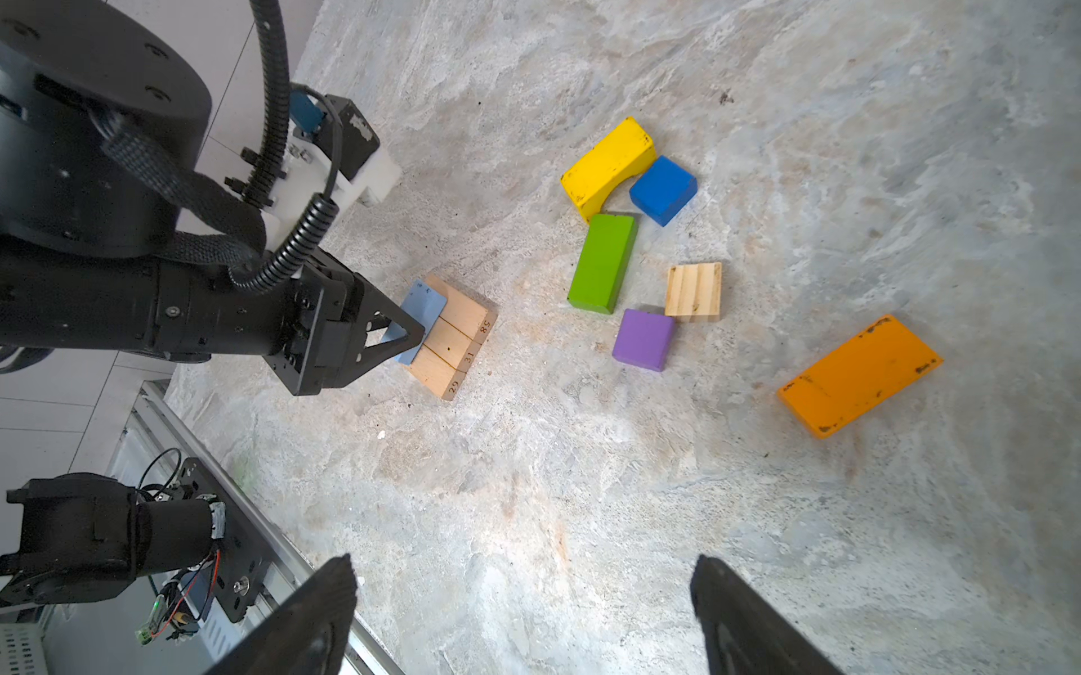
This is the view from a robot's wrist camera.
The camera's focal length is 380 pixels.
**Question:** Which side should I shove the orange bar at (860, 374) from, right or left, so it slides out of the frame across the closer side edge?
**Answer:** left

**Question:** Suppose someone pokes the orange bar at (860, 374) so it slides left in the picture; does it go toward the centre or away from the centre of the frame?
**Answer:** toward the centre

